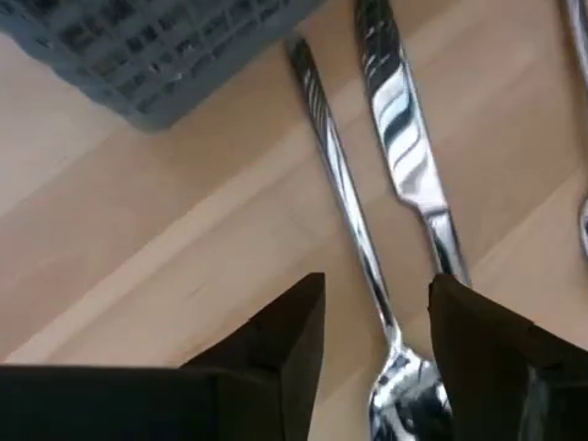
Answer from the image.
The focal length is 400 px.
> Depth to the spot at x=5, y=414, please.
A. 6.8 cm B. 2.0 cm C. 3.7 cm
C. 3.7 cm
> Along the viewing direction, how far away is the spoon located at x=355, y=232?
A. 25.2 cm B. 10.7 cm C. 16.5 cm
C. 16.5 cm
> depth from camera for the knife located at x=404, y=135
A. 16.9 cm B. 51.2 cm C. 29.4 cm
A. 16.9 cm
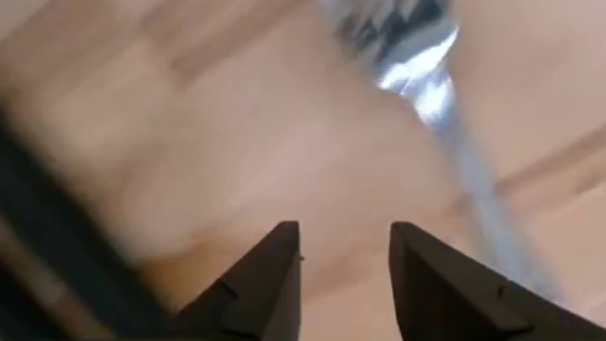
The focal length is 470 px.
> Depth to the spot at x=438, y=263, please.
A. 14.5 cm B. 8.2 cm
B. 8.2 cm
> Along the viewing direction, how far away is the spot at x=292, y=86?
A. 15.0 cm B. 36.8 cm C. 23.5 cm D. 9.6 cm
A. 15.0 cm
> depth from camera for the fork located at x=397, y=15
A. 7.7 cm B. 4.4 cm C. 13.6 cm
C. 13.6 cm
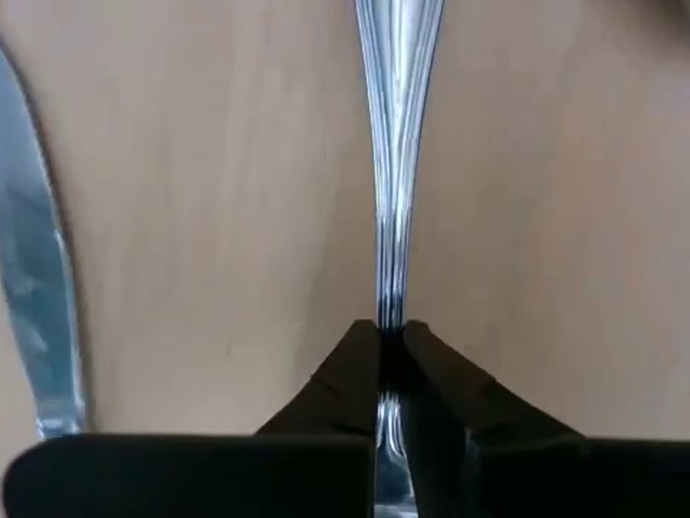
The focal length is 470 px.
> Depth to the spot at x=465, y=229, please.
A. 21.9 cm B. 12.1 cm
B. 12.1 cm
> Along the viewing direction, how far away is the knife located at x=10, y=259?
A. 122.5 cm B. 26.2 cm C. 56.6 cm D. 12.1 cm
D. 12.1 cm
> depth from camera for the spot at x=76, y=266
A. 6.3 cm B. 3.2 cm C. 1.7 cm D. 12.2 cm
D. 12.2 cm
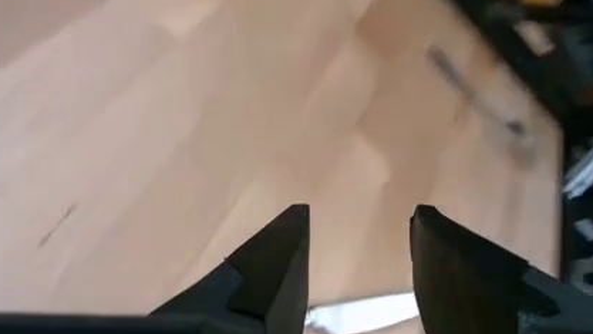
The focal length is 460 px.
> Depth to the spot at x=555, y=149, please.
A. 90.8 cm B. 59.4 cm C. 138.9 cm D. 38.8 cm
B. 59.4 cm
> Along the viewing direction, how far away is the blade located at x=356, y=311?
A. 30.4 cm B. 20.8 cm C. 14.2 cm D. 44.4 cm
A. 30.4 cm
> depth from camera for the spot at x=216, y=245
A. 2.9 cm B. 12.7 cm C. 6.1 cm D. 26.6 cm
D. 26.6 cm
